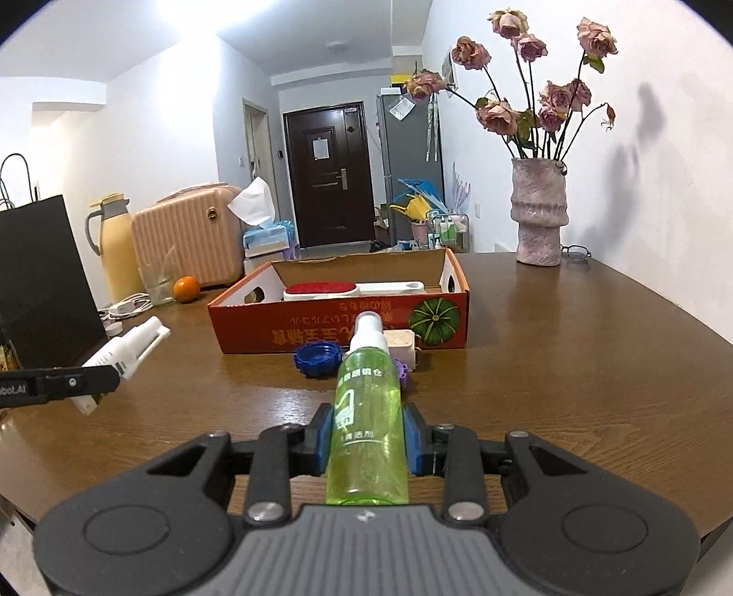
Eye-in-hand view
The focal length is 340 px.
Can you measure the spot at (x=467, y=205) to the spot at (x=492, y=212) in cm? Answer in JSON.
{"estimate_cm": 55}
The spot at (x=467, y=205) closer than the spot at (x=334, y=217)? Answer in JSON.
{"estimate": true}
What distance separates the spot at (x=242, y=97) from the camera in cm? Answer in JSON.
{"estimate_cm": 290}
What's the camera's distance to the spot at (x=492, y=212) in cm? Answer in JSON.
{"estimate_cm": 164}
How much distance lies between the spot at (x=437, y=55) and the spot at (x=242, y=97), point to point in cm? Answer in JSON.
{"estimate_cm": 211}
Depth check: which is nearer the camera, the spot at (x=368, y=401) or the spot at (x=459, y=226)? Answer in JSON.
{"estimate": "spot at (x=368, y=401)"}
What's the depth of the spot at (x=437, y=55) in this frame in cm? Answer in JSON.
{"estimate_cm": 211}
